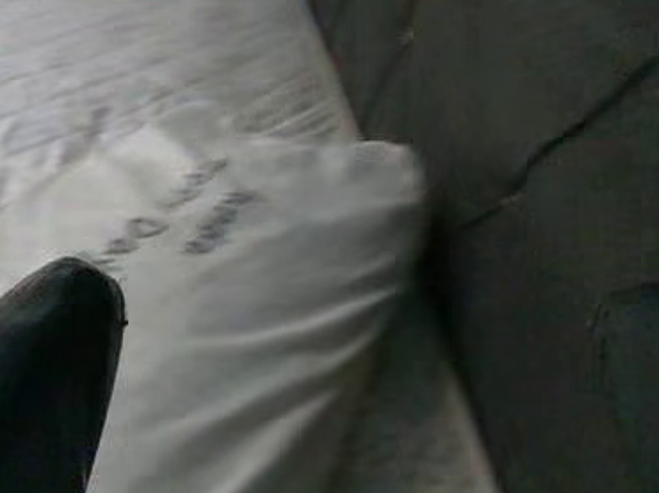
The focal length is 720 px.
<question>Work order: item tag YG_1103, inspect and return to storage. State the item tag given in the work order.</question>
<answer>YG_1103</answer>
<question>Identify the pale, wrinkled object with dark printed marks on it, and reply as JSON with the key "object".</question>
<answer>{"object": "white fabric or bag-like item with dark printing"}</answer>
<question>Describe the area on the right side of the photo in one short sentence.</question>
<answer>It is a dark grey surface with thin, dark, crack-like lines.</answer>
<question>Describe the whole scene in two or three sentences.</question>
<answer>A pale, wrinkled, soft-looking item with blurry dark marks lies over a light, lined surface. A dark, rounded gripper finger reaches in from the lower left. The right side of the view is a dark grey area with a thin, darker, crack-like line across it.</answer>
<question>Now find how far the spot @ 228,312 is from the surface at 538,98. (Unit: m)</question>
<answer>~0.223 metres</answer>
